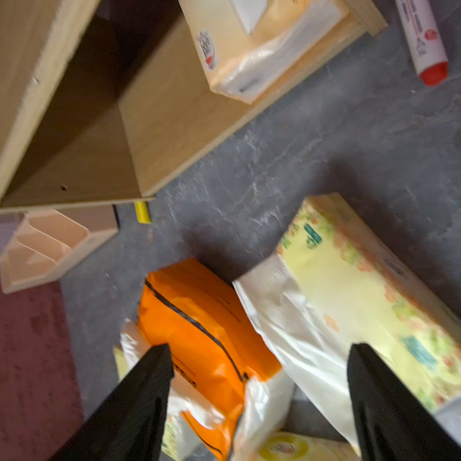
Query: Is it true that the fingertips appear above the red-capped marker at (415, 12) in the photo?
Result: no
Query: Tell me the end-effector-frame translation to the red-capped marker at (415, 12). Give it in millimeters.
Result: right 95 mm, up 103 mm, forward 139 mm
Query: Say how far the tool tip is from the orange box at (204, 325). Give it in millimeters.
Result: roughly 161 mm
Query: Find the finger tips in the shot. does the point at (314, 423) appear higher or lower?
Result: lower
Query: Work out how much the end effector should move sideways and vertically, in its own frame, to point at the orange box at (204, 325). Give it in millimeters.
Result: left 43 mm, down 110 mm
